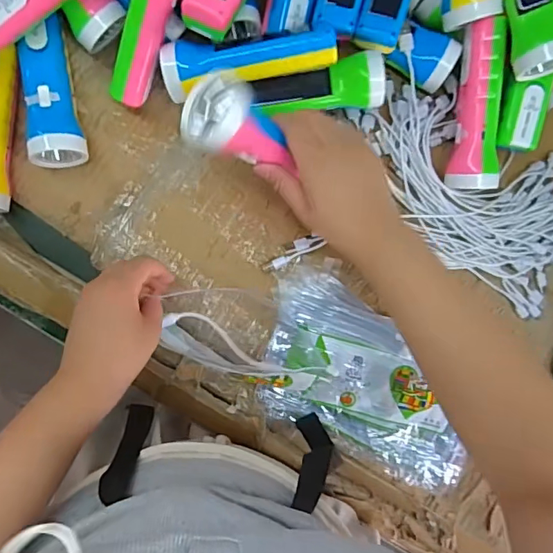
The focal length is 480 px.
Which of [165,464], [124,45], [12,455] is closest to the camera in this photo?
[12,455]

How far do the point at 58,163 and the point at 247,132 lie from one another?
20.4cm

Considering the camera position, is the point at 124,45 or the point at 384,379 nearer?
the point at 124,45

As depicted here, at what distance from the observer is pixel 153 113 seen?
1.624ft

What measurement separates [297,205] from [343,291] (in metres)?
0.158

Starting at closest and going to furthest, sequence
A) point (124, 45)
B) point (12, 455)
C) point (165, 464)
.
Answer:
1. point (12, 455)
2. point (165, 464)
3. point (124, 45)

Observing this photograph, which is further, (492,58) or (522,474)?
(492,58)

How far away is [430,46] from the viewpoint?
1.612 ft

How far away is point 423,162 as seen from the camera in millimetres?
515

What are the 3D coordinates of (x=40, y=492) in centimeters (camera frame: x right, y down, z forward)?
(-15.6, 14.2, 31.2)

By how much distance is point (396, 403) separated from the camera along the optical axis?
0.526m

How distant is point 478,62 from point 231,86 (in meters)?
0.272

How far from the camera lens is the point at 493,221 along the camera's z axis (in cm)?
53.6

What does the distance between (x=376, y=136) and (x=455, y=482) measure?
0.398 metres

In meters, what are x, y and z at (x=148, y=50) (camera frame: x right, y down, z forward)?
(-0.117, -0.206, 0.437)

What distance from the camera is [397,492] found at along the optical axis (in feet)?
1.793

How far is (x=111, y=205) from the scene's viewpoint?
49.4cm

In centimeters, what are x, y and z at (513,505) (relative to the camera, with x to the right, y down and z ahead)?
(15.9, 15.4, 32.8)

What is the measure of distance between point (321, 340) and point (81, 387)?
0.840 ft

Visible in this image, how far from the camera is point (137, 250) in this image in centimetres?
49.4

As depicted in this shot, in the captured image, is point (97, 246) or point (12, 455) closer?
point (12, 455)

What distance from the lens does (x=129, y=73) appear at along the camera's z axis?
0.444 m

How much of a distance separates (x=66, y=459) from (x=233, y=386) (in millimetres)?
210
